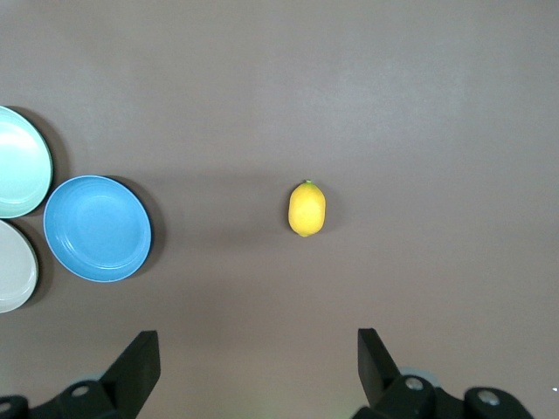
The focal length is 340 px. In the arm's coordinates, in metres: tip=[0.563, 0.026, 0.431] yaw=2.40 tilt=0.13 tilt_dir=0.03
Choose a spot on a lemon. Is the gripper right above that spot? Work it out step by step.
Lemon: at (307, 201)
Where the gripper would land: (293, 200)
Offset right in the image ≈ 0.022 m
Offset up in the image ≈ 0.000 m
Image right, in the arm's axes = (cos(yaw), sin(yaw)) = (cos(2.40), sin(2.40)) = (-0.737, 0.675)
Image up, in the arm's axes = (-sin(yaw), cos(yaw)) = (-0.675, -0.737)
Move = offset right × image right + offset up × image up = 0.022 × (-0.737, 0.675) + 0.000 × (-0.675, -0.737) = (-0.016, 0.015) m
New position = tip + move = (0.563, 0.026) + (-0.016, 0.015) = (0.547, 0.041) m
Length of the move = √((-0.016)² + 0.015²) = 0.022 m
Lined up (within 0.02 m)? 0.022 ≥ 0.02, so no
